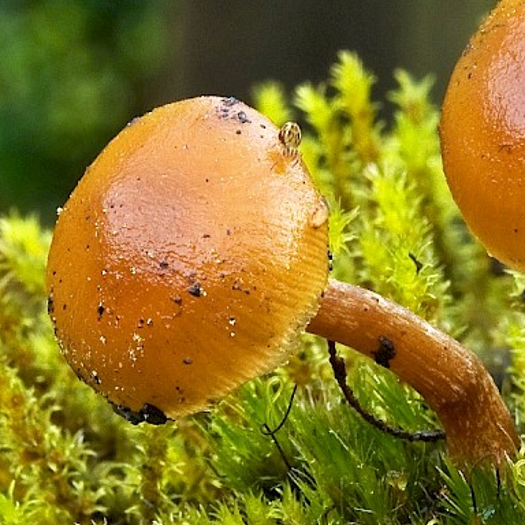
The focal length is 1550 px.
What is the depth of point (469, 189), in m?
0.114
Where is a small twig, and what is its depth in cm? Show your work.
Pixel: (368, 414)
Opposite edges: (327, 342), (432, 440)
Span in pixels = √((432 - 327)² + (440 - 342)²) = 144 px
Real span ≈ 1.2 cm
Distance from the camera = focal length · real span / span in pixels = 1550 · 1.2 / 144 = 12.9 cm
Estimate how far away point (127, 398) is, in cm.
11.3
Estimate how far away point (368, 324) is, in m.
0.121
